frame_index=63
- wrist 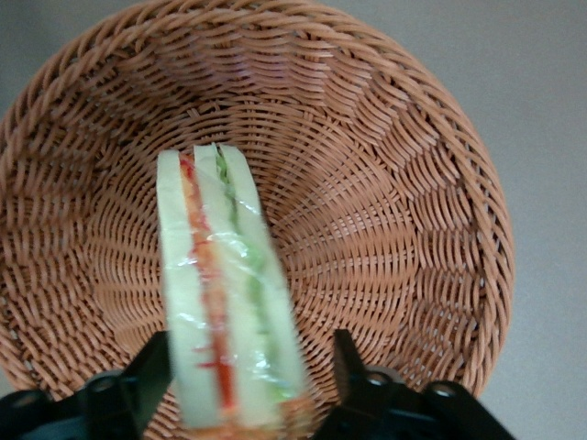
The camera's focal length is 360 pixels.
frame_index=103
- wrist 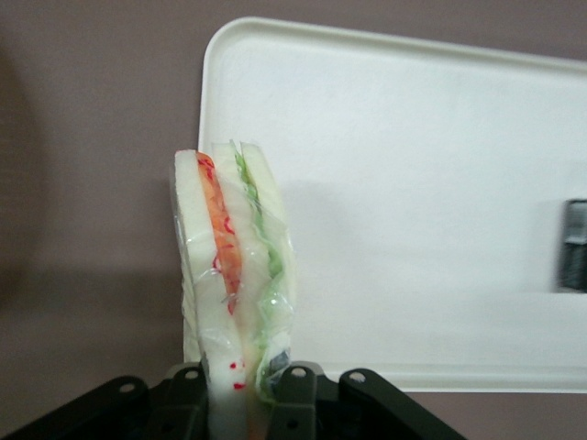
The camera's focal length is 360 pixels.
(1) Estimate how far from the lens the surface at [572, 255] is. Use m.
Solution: 0.282 meters
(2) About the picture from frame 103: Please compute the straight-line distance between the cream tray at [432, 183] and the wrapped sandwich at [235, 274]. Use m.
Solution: 0.200 meters
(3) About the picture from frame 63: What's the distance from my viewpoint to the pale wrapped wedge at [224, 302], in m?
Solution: 0.153 meters
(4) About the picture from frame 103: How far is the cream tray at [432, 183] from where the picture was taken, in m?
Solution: 0.276 meters
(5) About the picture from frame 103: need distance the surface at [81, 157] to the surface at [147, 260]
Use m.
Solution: 0.087 meters
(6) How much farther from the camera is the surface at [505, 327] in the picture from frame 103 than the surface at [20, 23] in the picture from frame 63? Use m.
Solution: 0.060 meters
